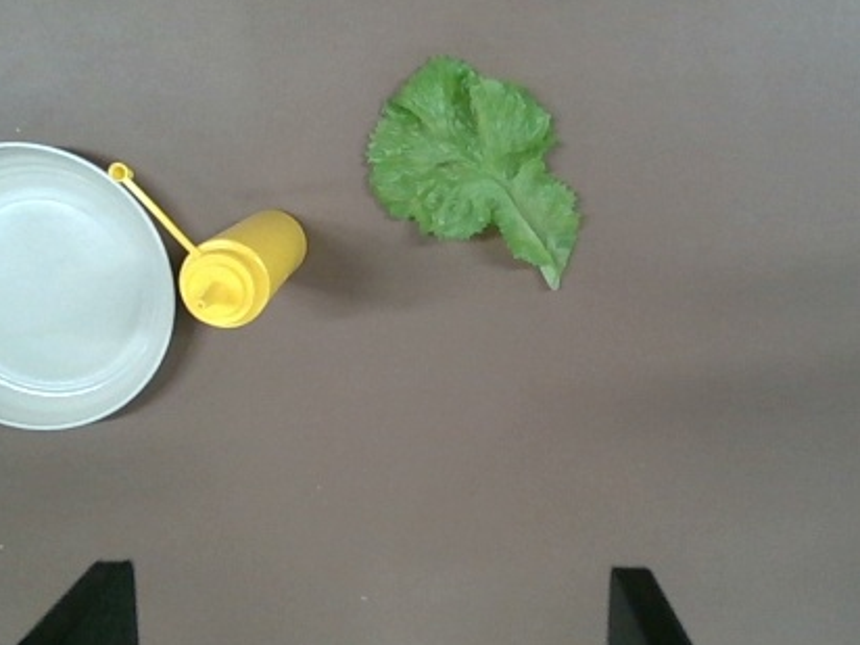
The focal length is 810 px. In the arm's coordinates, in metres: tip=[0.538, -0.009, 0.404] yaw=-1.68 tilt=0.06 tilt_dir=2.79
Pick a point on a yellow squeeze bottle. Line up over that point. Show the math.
Yellow squeeze bottle: pixel (234, 272)
Where the gripper would land: (420, 275)
Offset right in the image ≈ -0.090 m
Offset up in the image ≈ 0.026 m
Image right, in the arm's axes = (cos(yaw), sin(yaw)) = (cos(-1.68), sin(-1.68)) = (-0.109, -0.994)
Image up, in the arm's axes = (-sin(yaw), cos(yaw)) = (0.994, -0.109)
Move = offset right * image right + offset up * image up = -0.090 * (-0.109, -0.994) + 0.026 * (0.994, -0.109) = (0.036, 0.087) m
New position = tip + move = (0.538, -0.009) + (0.036, 0.087) = (0.574, 0.078) m
Length of the move = sqrt(0.036^2 + 0.087^2) = 0.094 m
Lined up to begin with (within 0.02 m)? 0.094 >= 0.02, so no
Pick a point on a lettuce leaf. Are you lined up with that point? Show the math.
Lettuce leaf: pixel (462, 140)
Where the gripper would land: (420, 275)
Offset right in the image ≈ 0.028 m
Offset up in the image ≈ 0.091 m
Image right, in the arm's axes = (cos(yaw), sin(yaw)) = (cos(-1.68), sin(-1.68)) = (-0.109, -0.994)
Image up, in the arm's axes = (-sin(yaw), cos(yaw)) = (0.994, -0.109)
Move = offset right * image right + offset up * image up = 0.028 * (-0.109, -0.994) + 0.091 * (0.994, -0.109) = (0.087, -0.038) m
New position = tip + move = (0.538, -0.009) + (0.087, -0.038) = (0.625, -0.047) m
Length of the move = sqrt(0.087^2 + (-0.038)^2) = 0.095 m
Lined up (within 0.02 m)? 0.095 >= 0.02, so no
